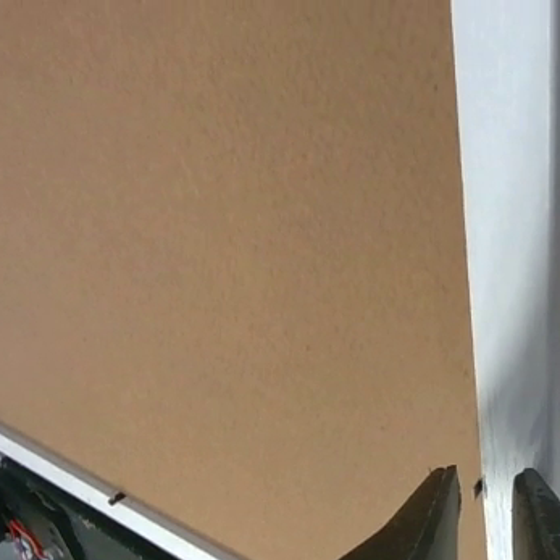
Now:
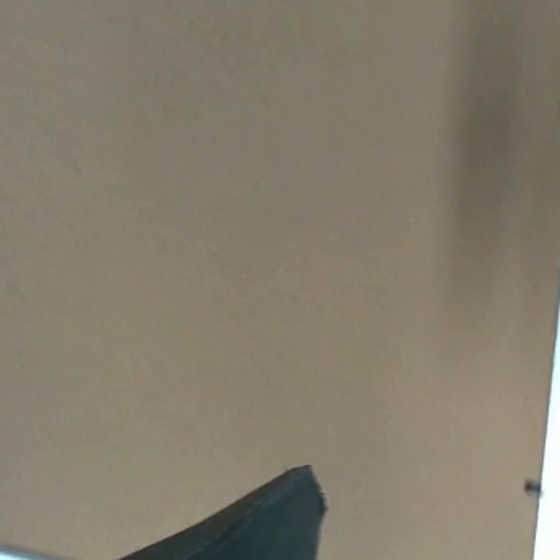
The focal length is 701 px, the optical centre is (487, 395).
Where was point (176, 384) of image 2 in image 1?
[53, 259]
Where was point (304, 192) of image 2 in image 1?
out of view
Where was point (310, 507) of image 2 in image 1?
on the gripper
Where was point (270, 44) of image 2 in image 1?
out of view
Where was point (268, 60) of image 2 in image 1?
out of view
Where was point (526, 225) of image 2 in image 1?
out of view
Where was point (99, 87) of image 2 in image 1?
out of view
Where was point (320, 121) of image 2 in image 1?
out of view
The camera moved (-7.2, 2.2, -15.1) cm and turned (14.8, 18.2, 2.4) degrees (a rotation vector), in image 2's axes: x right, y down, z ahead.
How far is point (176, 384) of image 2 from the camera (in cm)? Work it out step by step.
Same point in image 1: (53, 259)
Lens distortion: too large to triangulate
Estimated depth ≈ 33.9 cm
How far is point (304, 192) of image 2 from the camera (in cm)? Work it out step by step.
Same point in image 1: out of view, so can't triangulate
Estimated depth ≈ 29.5 cm
